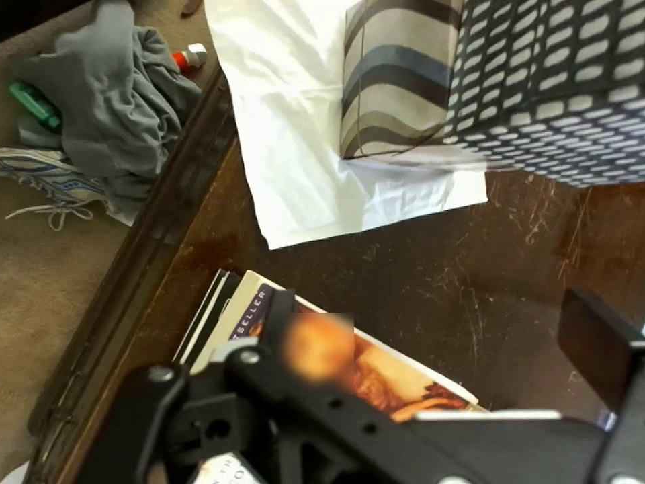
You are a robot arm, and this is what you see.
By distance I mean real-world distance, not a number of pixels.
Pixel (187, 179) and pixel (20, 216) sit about 0.333 m from each other.
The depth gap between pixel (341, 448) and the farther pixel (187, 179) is 0.883 m.
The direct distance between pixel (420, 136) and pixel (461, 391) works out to 0.188 m.
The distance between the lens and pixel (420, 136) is 0.284 m.
